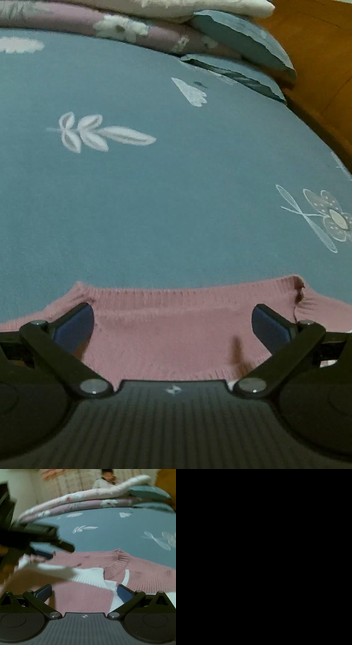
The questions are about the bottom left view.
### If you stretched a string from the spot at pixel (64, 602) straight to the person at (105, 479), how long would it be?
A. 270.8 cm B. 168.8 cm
B.

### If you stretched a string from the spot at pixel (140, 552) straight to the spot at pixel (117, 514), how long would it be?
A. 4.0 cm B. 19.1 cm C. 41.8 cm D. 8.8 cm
C.

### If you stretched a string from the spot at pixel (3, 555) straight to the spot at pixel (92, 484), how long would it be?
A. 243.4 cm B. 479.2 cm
A.

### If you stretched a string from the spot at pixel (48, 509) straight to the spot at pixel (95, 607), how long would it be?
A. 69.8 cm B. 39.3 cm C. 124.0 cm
C.

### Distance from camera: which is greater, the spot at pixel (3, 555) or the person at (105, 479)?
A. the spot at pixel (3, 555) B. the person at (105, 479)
B.

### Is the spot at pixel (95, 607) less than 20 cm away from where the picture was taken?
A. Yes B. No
A.

